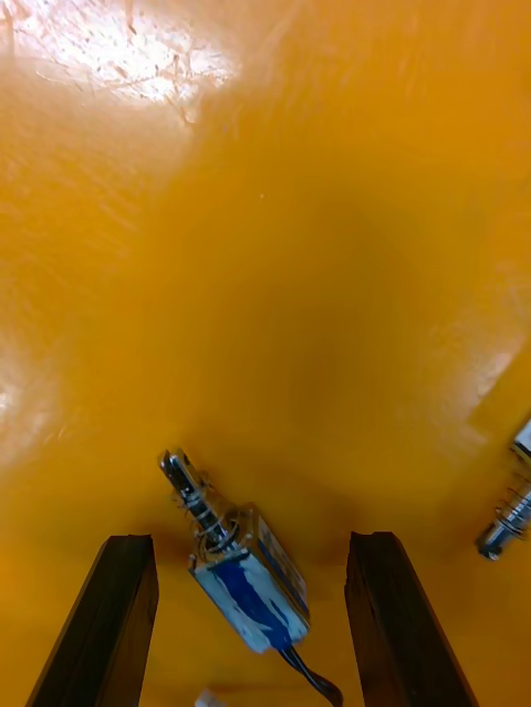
* **more distant: the spot at (37,646) or the spot at (492,145):** The spot at (37,646).
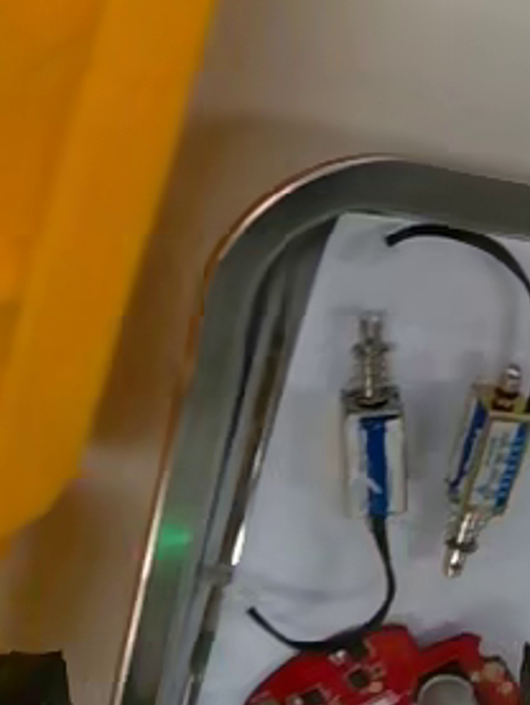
* **more distant: the spot at (19,355) or the spot at (373,612):** The spot at (373,612).
